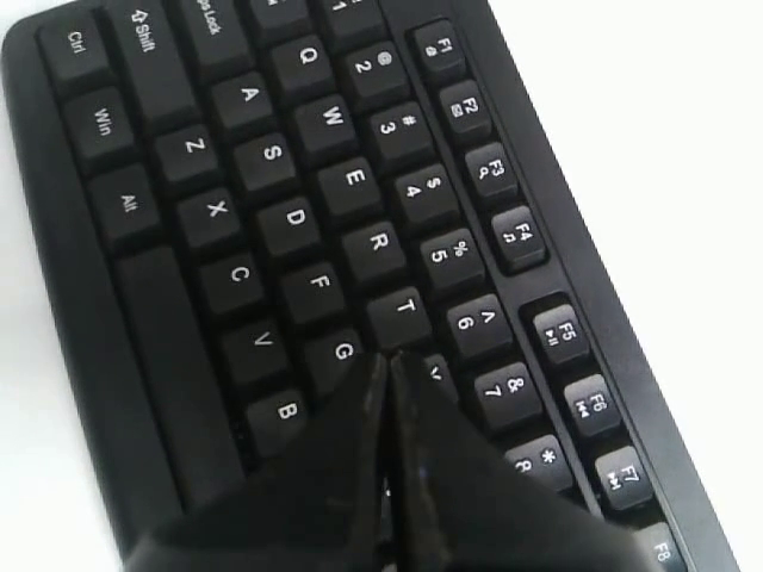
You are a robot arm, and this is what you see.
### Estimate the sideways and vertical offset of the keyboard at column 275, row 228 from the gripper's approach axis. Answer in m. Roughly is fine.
Move the gripper 0.03 meters to the left and 0.03 meters up.

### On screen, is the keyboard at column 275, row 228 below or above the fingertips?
The keyboard at column 275, row 228 appears above the fingertips in the shot.

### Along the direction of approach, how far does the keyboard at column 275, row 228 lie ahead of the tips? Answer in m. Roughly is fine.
0.05 meters.

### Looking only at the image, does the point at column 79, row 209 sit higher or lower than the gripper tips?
In the image, the point at column 79, row 209 appears higher than the gripper tips.

